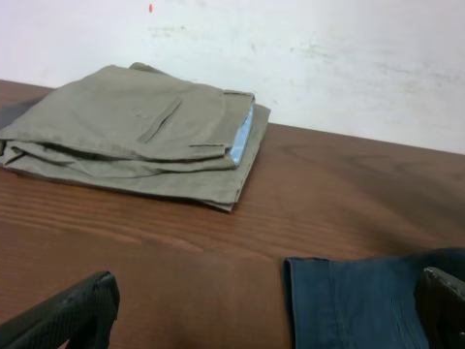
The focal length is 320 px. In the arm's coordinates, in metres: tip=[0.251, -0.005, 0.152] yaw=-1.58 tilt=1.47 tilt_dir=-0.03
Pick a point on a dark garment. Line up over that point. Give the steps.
Dark garment: pixel (350, 297)
Going straight down, the gripper lands: below the image
Error right in the image ≈ 0.107 m
Error up in the image ≈ 0.125 m
Image right, in the arm's axes = (cos(yaw), sin(yaw)) = (cos(-1.58), sin(-1.58)) = (-0.009, -1.000)
Image up, in the arm's axes = (-sin(yaw), cos(yaw)) = (1.000, -0.009)
Move = error right · image right + error up · image up = 0.107 · (-0.009, -1.000) + 0.125 · (1.000, -0.009) = (0.124, -0.108) m
New position = tip + move = (0.251, -0.005) + (0.124, -0.108) = (0.375, -0.113) m
Distance to move = √(0.124² + (-0.108)²) = 0.164 m
Lined up before moving (within 0.02 m)? 0.164 ≥ 0.02, so no
